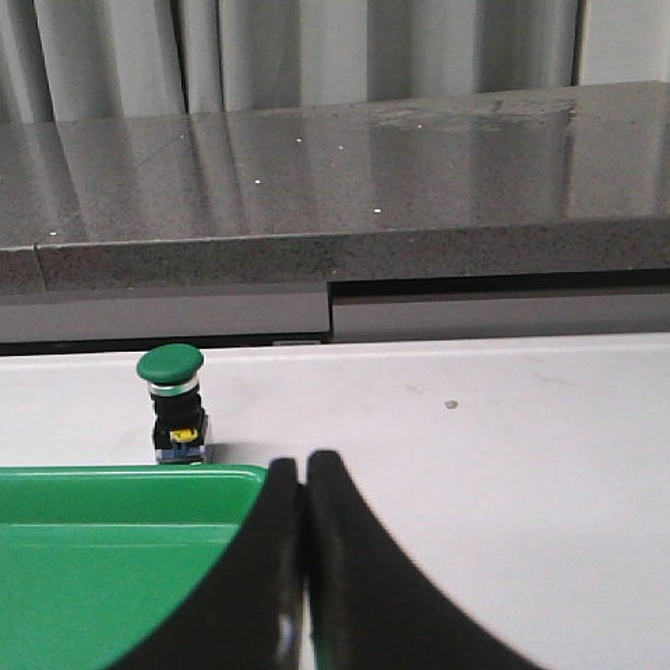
In this image, the green button seen at 170,363 sits on the gripper's left.
The forward offset of the green button seen at 170,363 from the gripper's fingertips along the approach axis is 25.8 centimetres.
